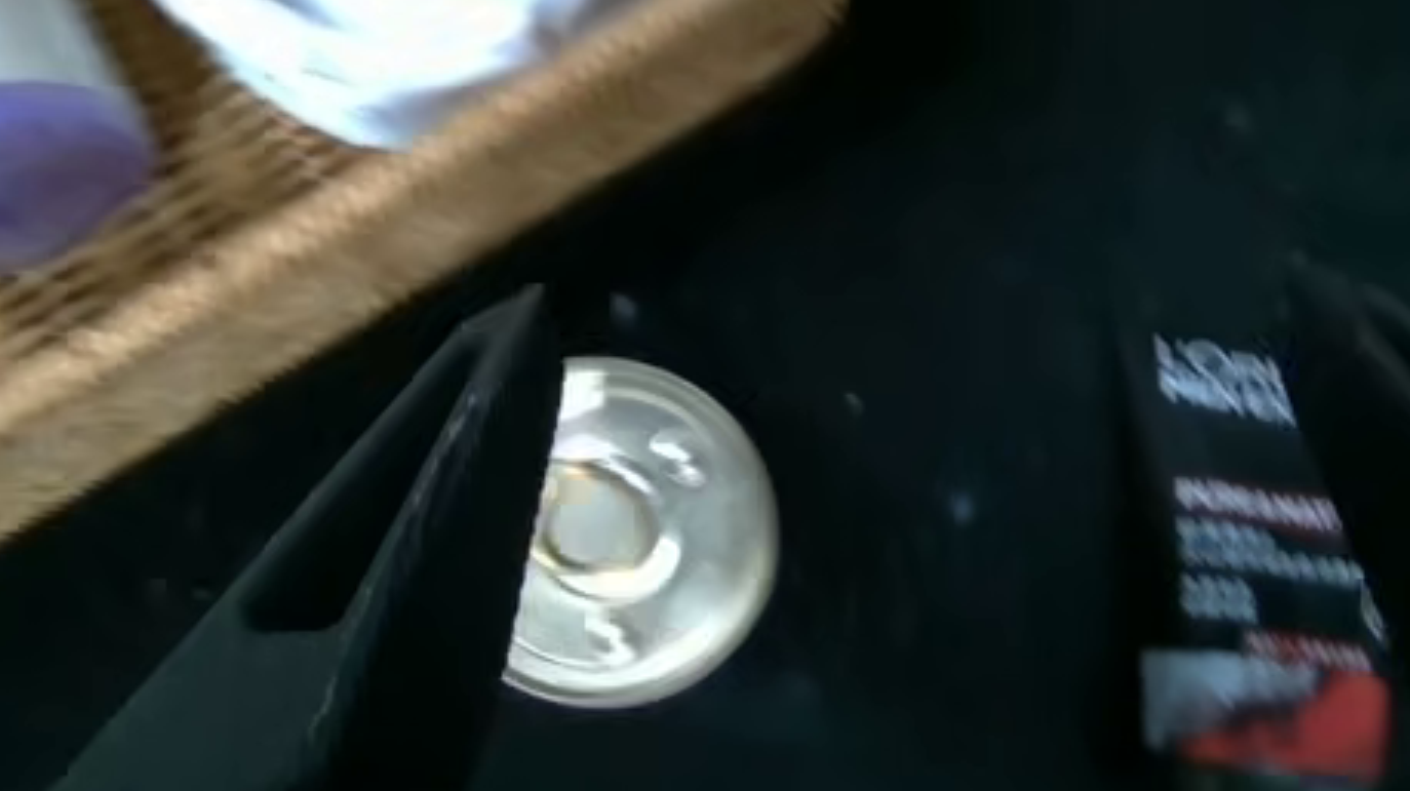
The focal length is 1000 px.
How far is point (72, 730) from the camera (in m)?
0.209
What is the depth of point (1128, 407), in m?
0.238
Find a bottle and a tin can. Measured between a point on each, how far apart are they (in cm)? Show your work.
Bottle: pixel (10, 143), depth ≈ 16.8 cm
Tin can: pixel (648, 586), depth ≈ 19.0 cm
Gap across the image ≈ 13.2 cm
Depth gap = 19.0 − 16.8 = 2.2 cm
Total distance = √(gap across the image² + depth gap²) = √(13.2² + 2.2²) = 13.4 cm
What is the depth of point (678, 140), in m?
0.234
